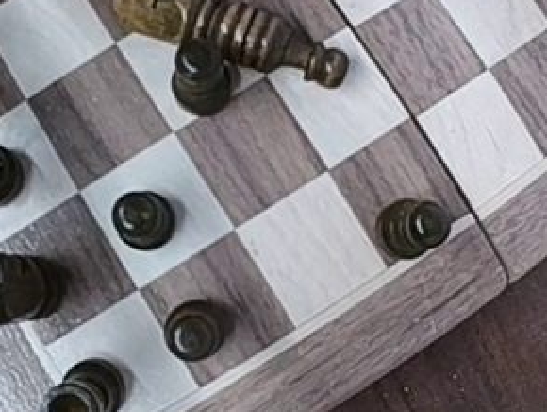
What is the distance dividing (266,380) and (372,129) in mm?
73

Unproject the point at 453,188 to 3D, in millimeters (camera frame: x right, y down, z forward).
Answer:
(50, -5, 175)

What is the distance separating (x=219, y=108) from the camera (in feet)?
0.553

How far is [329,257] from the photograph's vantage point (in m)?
0.169

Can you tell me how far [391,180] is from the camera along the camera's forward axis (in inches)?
6.81

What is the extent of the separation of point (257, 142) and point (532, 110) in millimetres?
83

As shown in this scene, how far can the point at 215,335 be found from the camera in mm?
155

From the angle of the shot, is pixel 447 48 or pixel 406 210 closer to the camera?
pixel 406 210

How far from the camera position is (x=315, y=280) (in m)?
0.168

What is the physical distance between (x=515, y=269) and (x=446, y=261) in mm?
22

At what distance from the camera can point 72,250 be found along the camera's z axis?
0.163 m

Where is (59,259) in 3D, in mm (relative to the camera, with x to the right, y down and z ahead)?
(-57, 14, 163)

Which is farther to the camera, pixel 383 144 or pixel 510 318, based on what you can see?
pixel 510 318

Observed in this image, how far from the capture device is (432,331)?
0.170 metres

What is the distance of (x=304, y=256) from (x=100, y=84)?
0.236 ft

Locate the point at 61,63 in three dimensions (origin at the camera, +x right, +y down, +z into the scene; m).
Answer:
(-0.058, -0.040, 0.169)

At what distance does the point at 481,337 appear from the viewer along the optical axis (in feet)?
0.648

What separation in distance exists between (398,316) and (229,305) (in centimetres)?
4.6

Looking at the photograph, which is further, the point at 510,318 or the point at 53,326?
the point at 510,318

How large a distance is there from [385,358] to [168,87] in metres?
0.093

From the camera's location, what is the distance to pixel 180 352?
153mm
